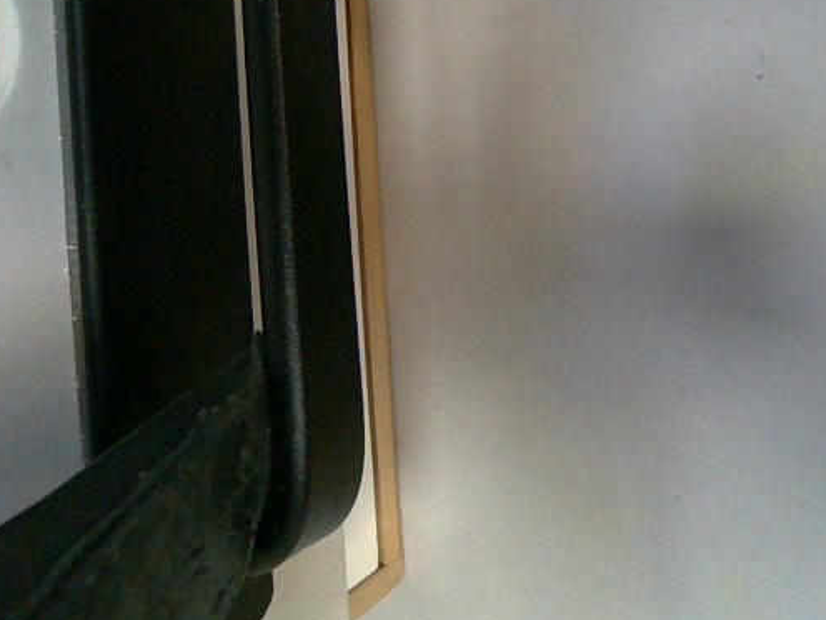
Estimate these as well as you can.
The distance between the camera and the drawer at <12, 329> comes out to 10 centimeters.
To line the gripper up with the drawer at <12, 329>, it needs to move 8 centimeters to the left.
